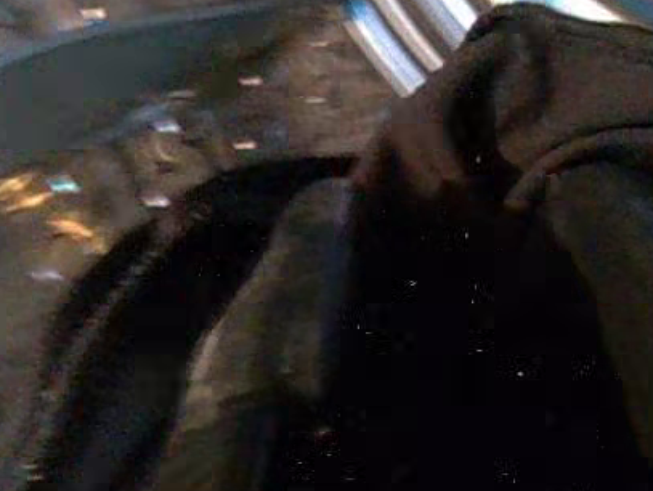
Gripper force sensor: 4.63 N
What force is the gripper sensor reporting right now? 4.63 N
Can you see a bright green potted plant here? No, there isn't one.
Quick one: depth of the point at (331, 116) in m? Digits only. 0.410
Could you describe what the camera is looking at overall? It's a dim, blurry close-up dominated by dark, rumpled material that looks like fabric. Behind it is a brownish-grey surface dotted with small pale and orange flecks, with some bright pale stripes near the top.
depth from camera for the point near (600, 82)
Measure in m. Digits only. 0.094
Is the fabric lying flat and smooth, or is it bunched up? Bunched up, with folds
